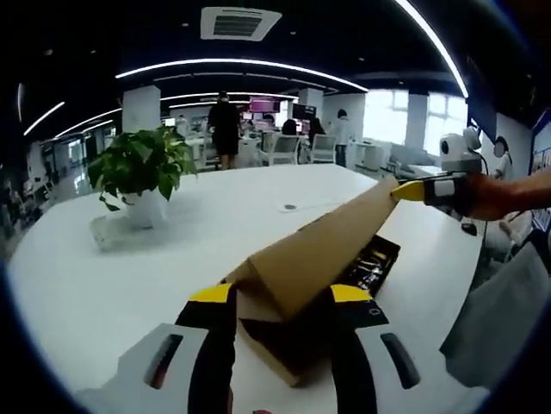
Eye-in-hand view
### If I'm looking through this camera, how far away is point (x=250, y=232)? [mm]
About 486 mm

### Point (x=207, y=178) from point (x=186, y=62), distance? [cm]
About 384.4 cm

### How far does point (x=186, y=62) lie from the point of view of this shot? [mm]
About 2647 mm

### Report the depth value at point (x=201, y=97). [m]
About 5.177 m

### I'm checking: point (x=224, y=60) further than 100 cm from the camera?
Yes

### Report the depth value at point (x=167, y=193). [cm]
About 37.9 cm

